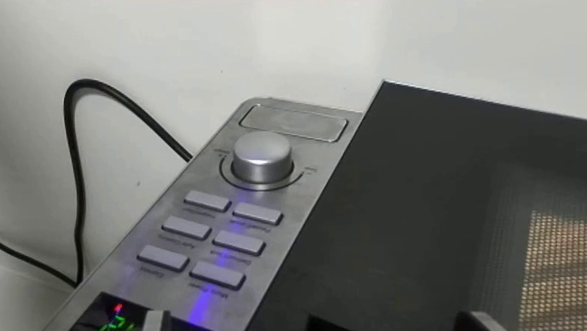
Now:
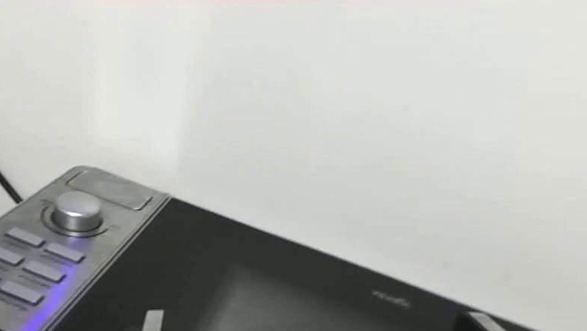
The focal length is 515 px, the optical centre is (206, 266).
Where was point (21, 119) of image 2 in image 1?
[174, 58]
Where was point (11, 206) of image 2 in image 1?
[182, 164]
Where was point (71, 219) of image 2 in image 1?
[256, 168]
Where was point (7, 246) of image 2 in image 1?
[189, 216]
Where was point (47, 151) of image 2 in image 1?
[208, 91]
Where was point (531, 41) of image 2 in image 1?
out of view
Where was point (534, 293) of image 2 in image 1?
out of view
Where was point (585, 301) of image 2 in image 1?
out of view
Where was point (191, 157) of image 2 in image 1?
[395, 57]
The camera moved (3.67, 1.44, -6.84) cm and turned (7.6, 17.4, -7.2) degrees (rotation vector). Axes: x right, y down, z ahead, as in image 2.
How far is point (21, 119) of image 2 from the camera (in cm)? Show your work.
Same point in image 1: (174, 58)
Lens distortion: small
Without the rotation = (174, 58) rotated by (-7.6, -17.4, 7.2) degrees = (38, 112)
Parallax in x = 38 - 21 = 17 px
Pixels from centre = 38 - 206 = -168 px
Depth = (focal length · move right - pixels from centre · move ahead) / parallax = (515 · 3.67 - (-168) · (-6.84)) / 17 = (1890.05 - 1149.12) / 17 = 740.93 / 17 = 43.6 cm
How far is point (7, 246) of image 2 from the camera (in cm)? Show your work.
Same point in image 1: (189, 216)
Lens distortion: small
Without the rotation = (189, 216) rotated by (-7.6, -17.4, 7.2) degrees = (29, 272)
Parallax in y = 272 - 246 = 26 px
Pixels from centre = 272 - 266 = 6 px
Depth = (focal length · move down - pixels from centre · move ahead) / parallax = (515 · 1.44 - 6 · (-6.84)) / 26 = (741.6 - (-41.04)) / 26 = 782.64 / 26 = 30.1 cm
